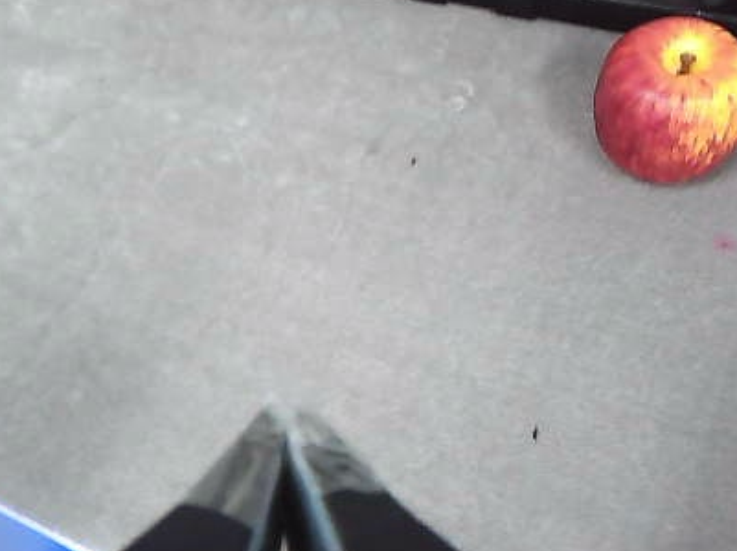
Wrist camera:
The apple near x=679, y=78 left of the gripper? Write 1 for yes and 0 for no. 0
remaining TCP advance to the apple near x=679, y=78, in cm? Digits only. 26.3
